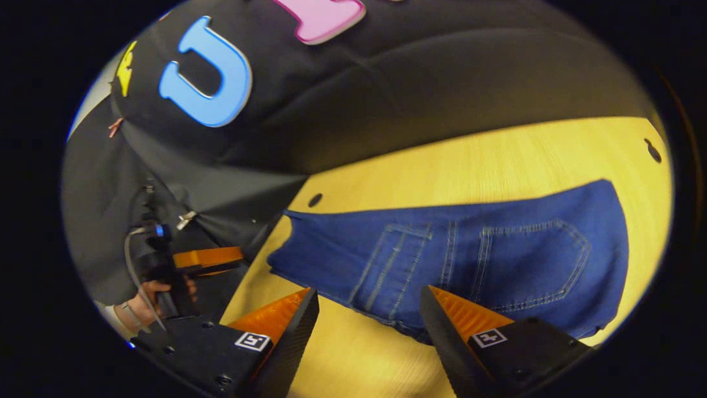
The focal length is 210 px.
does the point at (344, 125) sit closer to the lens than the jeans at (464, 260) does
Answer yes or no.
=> no
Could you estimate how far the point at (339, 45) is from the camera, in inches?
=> 9.2
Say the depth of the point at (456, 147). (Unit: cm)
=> 36.0
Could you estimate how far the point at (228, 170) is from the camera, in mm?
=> 618
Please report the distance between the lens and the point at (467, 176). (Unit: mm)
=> 306
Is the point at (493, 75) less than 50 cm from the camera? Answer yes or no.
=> yes
